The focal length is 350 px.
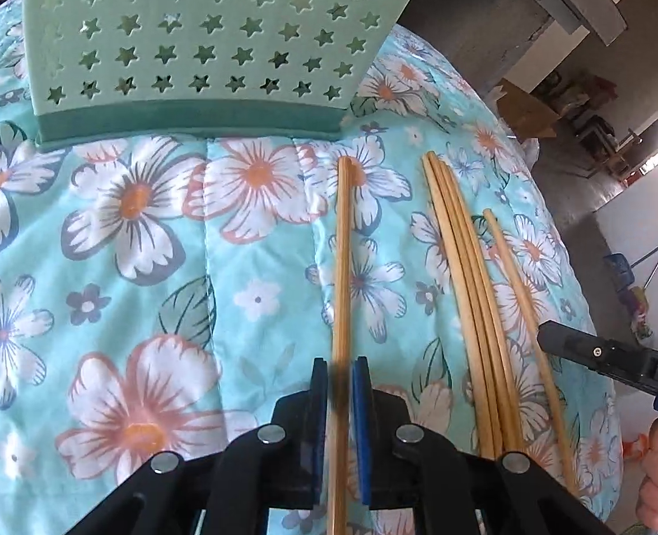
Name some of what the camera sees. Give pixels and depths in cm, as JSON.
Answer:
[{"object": "mint-green utensil holder", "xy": [215, 22], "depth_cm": 11.7}, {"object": "lone chopstick", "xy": [341, 263], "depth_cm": 15.3}, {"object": "quilt", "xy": [57, 263], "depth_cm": 10.6}]

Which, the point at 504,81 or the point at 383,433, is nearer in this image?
the point at 383,433

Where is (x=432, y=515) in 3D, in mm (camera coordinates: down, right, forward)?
(44, 18, 48)

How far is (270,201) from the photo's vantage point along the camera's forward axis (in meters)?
0.158

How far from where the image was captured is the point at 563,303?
0.210 m

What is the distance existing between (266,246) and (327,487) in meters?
0.101

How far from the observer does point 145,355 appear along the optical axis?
109mm

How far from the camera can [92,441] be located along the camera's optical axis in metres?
0.086

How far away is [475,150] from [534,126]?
0.966 metres

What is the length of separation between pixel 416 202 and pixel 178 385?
0.154 m

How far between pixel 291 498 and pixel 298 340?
0.074m

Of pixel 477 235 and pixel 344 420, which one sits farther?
pixel 477 235

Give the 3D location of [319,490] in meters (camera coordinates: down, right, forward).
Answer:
(0.049, -0.002, 0.065)

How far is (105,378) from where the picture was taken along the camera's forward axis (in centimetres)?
9.8

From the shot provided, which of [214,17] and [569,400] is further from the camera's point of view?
[569,400]

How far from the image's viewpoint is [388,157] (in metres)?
0.201

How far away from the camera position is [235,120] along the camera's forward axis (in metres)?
0.167

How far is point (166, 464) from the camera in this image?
0.206 ft
